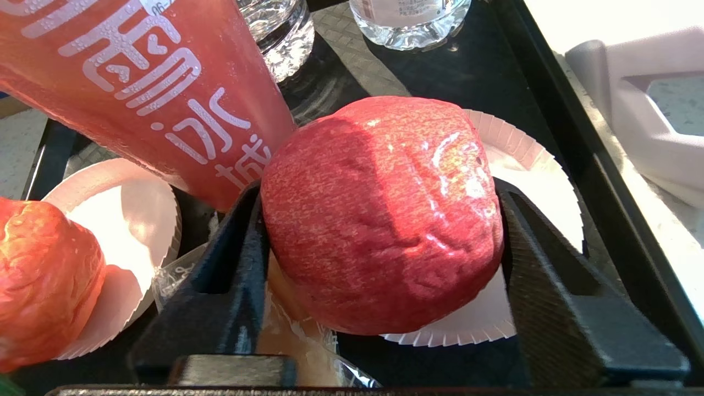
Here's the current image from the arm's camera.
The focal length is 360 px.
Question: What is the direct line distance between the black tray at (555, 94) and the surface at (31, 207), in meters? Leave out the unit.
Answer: 0.238

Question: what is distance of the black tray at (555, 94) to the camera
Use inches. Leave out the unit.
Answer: 6.7

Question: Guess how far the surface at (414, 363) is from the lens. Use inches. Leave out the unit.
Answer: 5.5

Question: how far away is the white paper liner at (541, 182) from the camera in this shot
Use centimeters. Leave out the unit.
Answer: 15.4

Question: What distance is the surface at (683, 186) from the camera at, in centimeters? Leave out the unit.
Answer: 13.6

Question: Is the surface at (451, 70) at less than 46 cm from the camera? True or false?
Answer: true

